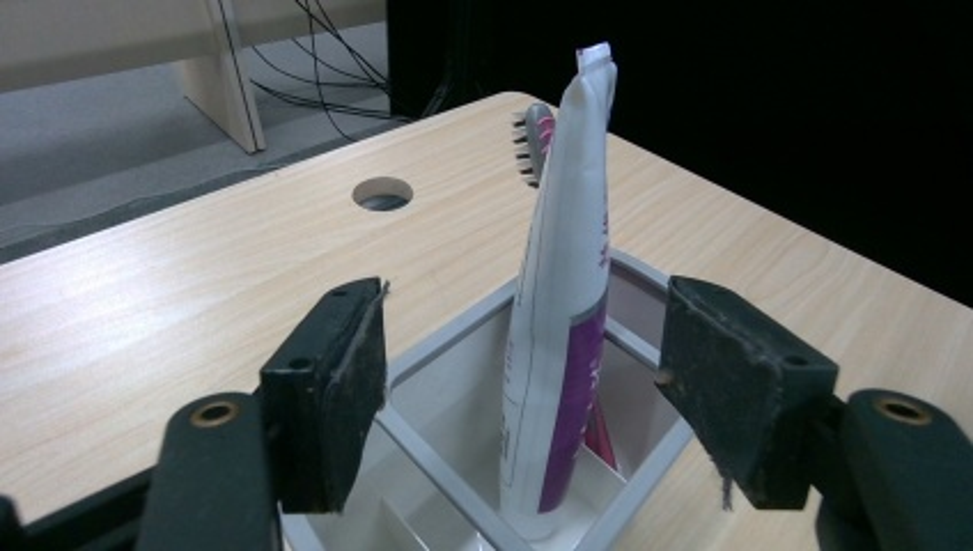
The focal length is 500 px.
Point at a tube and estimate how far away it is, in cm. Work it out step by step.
Position in the image: (563, 334)
Edge pixels: (516, 287), (607, 296)
Span in pixels = √((607 - 516)² + (296 - 287)²) = 91 px
True span ≈ 2.8 cm
Distance from the camera = focal length × true span / span in pixels = 500 × 2.8 / 91 = 15.4 cm
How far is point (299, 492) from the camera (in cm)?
7.3
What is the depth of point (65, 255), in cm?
33.1
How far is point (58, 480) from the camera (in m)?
0.225
